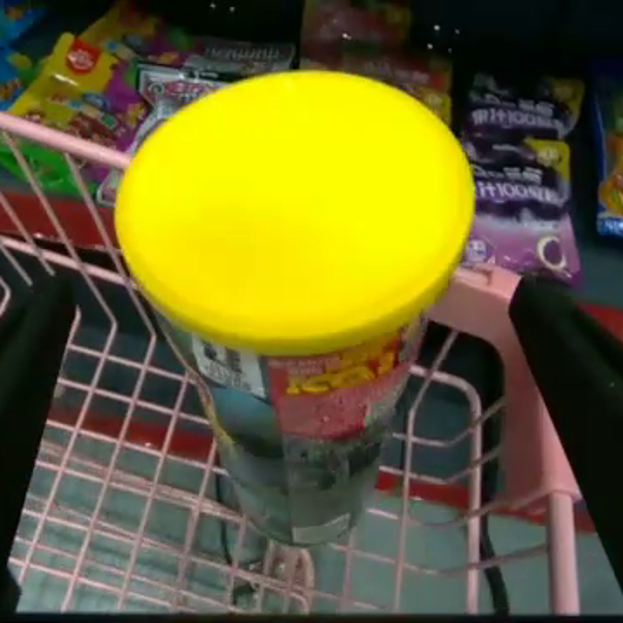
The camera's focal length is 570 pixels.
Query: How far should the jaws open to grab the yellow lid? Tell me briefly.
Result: It measures about 2.5 in.
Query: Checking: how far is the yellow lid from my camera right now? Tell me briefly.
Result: 4.0 in or so.
